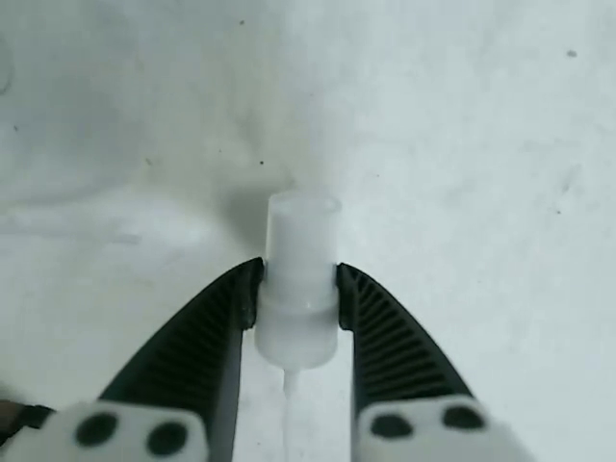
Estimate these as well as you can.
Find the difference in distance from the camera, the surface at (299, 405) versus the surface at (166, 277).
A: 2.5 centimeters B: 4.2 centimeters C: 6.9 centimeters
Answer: A
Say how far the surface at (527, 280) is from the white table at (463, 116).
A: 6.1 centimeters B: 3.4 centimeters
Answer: A
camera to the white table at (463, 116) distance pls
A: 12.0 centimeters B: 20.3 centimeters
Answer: A
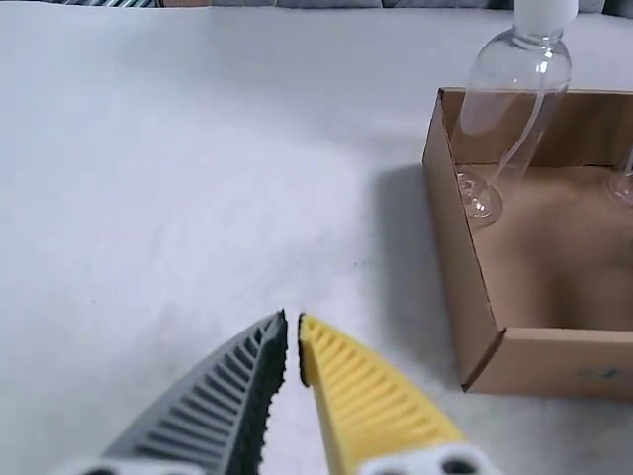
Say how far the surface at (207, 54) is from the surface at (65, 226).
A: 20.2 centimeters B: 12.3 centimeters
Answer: A
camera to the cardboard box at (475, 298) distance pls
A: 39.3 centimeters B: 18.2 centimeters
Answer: B
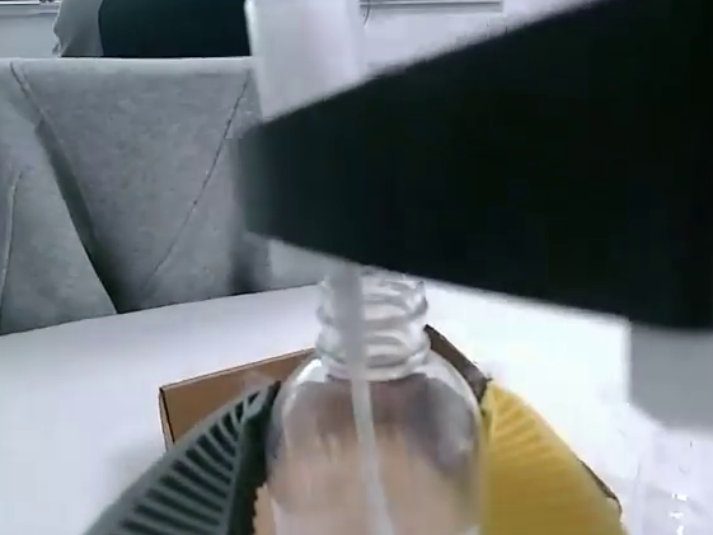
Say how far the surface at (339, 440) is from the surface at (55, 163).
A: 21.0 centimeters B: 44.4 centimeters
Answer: B
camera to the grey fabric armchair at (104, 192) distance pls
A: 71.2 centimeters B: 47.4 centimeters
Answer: B
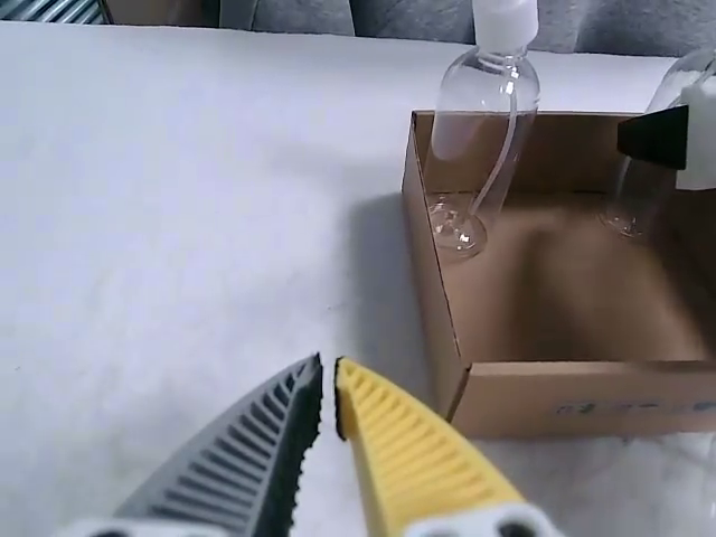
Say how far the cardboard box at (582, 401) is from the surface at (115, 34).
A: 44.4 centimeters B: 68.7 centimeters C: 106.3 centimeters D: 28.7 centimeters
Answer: A
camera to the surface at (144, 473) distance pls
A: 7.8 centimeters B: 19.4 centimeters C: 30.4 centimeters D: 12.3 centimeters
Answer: B
